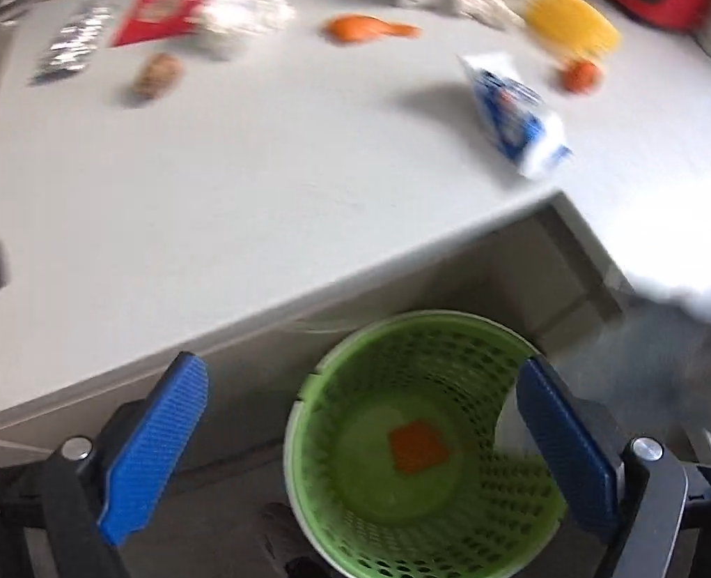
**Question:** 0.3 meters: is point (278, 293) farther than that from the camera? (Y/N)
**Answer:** N

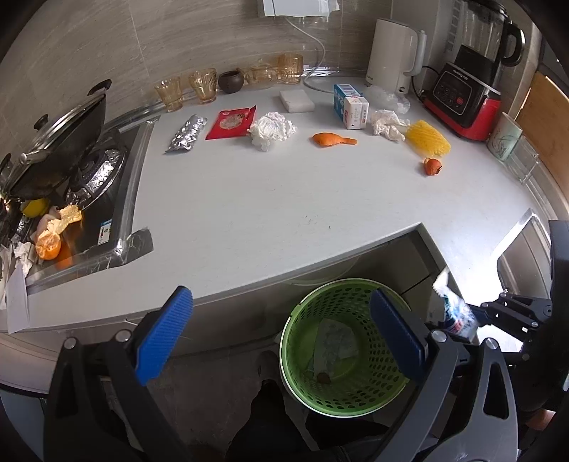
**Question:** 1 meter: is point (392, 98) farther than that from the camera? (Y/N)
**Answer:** N

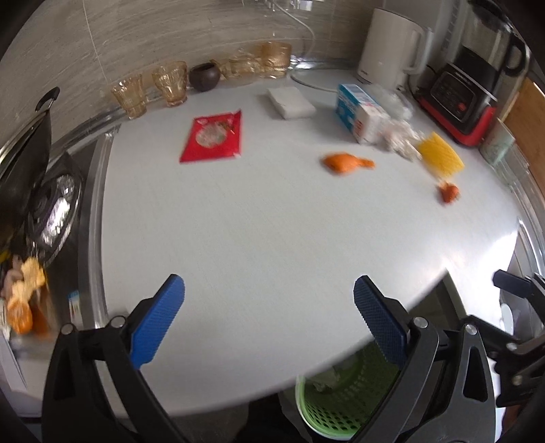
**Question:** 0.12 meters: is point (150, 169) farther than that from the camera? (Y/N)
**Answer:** Y

